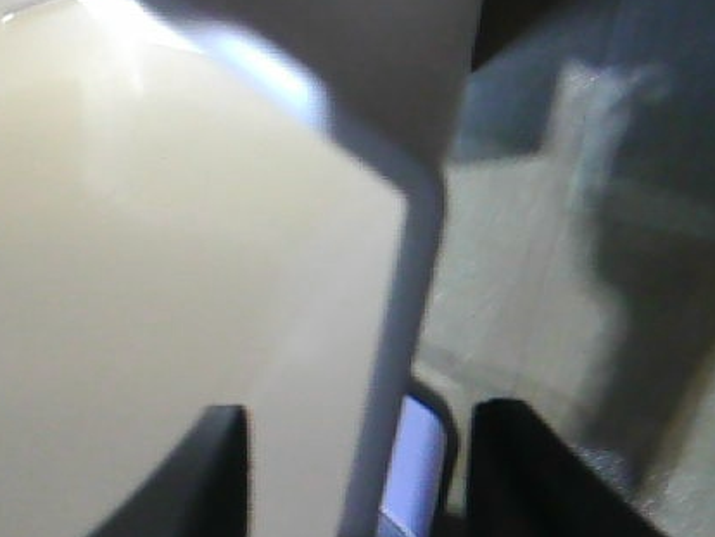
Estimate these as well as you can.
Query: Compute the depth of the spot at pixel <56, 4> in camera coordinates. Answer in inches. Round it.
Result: 22 in
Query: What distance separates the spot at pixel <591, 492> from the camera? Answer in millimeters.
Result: 93 mm
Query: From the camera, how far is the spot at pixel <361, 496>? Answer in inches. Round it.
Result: 5 in
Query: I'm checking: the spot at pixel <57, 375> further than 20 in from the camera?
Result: No
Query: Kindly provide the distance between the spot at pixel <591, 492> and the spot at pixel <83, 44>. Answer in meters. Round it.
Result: 0.47 m
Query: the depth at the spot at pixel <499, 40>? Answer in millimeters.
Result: 619 mm
